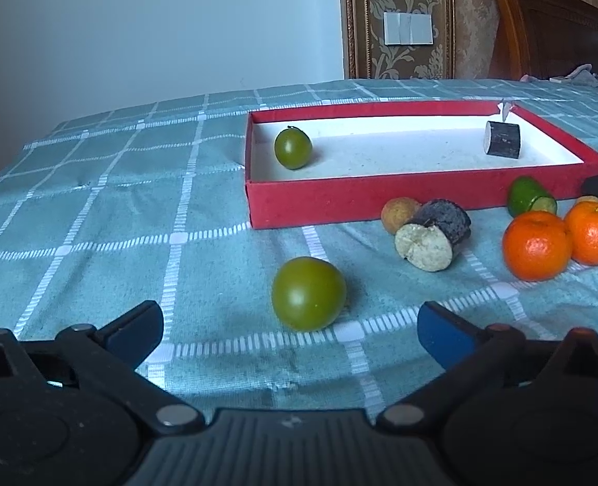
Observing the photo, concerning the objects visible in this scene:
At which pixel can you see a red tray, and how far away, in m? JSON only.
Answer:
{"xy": [354, 198], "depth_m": 0.244}

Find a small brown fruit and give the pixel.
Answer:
(400, 215)

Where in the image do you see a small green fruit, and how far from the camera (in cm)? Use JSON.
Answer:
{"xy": [293, 147], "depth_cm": 31.4}

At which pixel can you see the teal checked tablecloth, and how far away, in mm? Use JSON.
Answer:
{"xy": [94, 213], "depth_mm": 287}

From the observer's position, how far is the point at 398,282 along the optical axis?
0.668ft

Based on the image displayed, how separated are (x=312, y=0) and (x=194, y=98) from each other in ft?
1.480

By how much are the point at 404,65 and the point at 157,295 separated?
963 mm

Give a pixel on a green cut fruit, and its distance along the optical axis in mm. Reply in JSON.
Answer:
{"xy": [529, 197], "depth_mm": 227}

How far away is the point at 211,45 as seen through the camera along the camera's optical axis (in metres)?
0.787

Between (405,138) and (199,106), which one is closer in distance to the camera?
(405,138)

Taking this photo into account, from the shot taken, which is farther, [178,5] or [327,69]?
[327,69]

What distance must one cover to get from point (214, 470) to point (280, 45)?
0.952 metres

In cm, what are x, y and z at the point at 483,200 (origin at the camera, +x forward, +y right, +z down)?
(25.6, 13.3, -2.8)

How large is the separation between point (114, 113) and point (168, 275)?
517mm

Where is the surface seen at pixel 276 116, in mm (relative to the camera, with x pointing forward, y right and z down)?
(389, -23, -132)

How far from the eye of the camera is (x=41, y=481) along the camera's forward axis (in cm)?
3.9

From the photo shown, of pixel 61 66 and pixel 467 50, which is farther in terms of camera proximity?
pixel 467 50

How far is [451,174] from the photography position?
0.238 m

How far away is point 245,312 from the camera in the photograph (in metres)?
0.191

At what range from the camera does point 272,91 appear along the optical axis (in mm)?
633

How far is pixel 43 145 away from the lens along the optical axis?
0.477 metres

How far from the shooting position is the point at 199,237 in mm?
253
